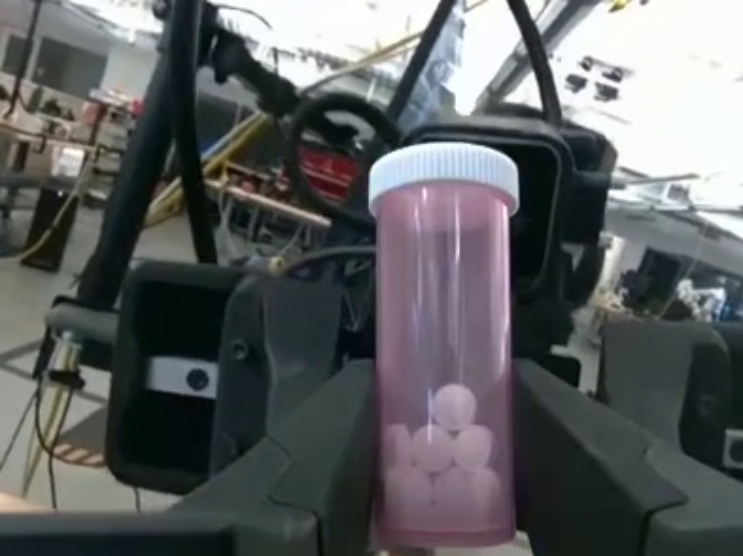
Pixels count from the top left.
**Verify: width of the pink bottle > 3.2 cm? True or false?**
False

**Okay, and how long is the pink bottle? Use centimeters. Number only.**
6

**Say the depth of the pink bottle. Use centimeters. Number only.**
9

